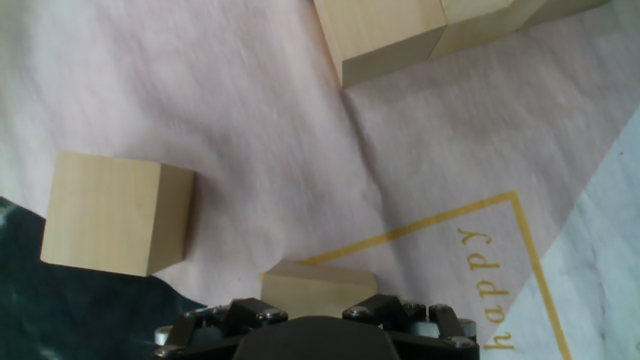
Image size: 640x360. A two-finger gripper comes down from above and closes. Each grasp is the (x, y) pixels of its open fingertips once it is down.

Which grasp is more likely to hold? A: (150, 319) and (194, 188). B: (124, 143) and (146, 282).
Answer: B

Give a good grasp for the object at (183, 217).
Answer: [[104, 274], [151, 146]]

